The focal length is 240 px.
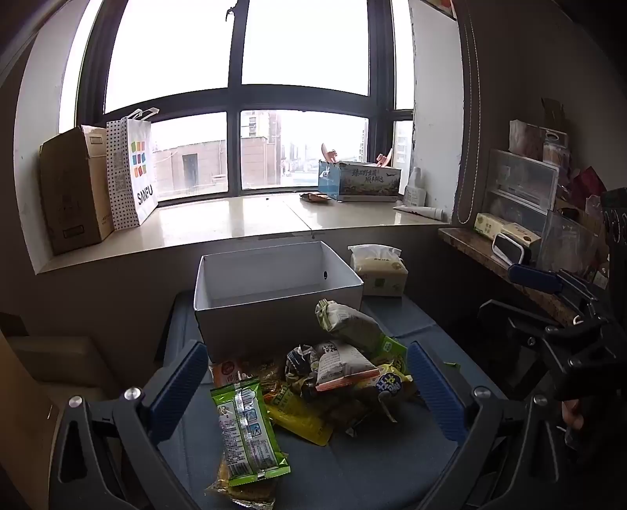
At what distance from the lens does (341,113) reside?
39.42 inches

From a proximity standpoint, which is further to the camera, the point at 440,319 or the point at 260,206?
the point at 440,319

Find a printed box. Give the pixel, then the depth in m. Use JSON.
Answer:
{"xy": [359, 181], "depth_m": 0.927}

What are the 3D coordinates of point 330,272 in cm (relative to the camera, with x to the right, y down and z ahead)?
(5.0, 0.3, 56.2)

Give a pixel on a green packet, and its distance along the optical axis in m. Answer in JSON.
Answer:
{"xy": [247, 428], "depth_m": 0.250}

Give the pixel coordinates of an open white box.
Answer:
(274, 298)

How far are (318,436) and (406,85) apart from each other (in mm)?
1375

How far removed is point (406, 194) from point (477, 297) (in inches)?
28.40

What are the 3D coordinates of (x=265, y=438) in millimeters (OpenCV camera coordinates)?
(-53, 201, 237)

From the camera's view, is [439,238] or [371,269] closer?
[371,269]

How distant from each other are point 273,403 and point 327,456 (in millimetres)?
110

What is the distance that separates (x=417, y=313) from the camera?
1.746ft

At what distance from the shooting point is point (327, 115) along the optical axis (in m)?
1.013

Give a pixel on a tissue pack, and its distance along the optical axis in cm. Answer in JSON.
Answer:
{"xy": [378, 271], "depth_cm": 56.1}

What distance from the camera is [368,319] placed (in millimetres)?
384

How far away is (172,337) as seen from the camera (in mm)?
438

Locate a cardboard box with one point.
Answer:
(75, 188)

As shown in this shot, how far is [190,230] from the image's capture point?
2.041 ft

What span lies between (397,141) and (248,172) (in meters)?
0.759

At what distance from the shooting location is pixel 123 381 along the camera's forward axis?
64.7 centimetres

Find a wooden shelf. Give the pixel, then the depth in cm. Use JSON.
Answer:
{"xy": [478, 247], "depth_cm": 62.8}

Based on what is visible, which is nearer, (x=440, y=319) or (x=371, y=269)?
(x=371, y=269)

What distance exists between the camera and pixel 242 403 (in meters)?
0.281
